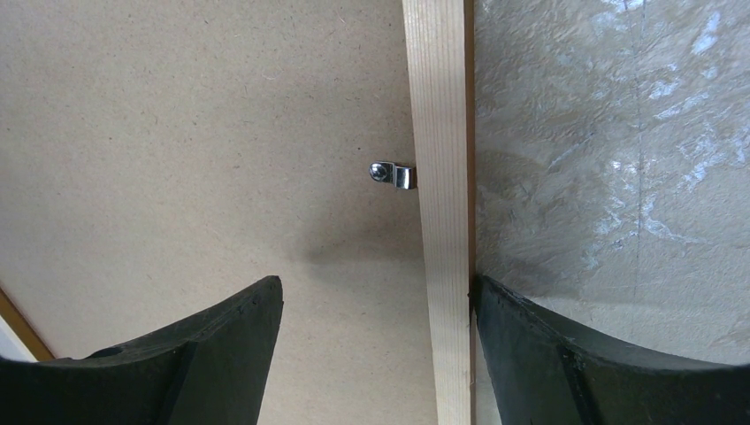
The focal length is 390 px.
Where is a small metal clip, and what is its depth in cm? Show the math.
Pixel: (386, 172)
Opposite edges: (370, 170), (416, 179)
Size in the image = sqrt((416 - 370)**2 + (179 - 170)**2) = 47 px
Actual size ~ 1.6 cm
Distance from the camera = focal length * actual size / size in the image = 390 * 1.6 / 47 = 13.3 cm
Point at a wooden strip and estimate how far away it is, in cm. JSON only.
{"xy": [439, 19], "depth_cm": 10.2}
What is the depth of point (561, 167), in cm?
12.0
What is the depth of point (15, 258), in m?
0.240
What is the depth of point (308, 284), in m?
0.173
